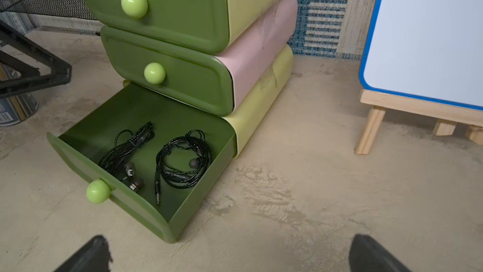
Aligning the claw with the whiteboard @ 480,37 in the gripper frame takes 24.9 cm to the right and 3.4 cm up.
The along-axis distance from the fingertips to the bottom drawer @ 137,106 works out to 31.2 cm.
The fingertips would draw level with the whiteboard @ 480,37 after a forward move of 19.5 cm.
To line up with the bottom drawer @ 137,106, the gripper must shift left.
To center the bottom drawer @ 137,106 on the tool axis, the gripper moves 16.0 cm to the left and 9.6 cm down.
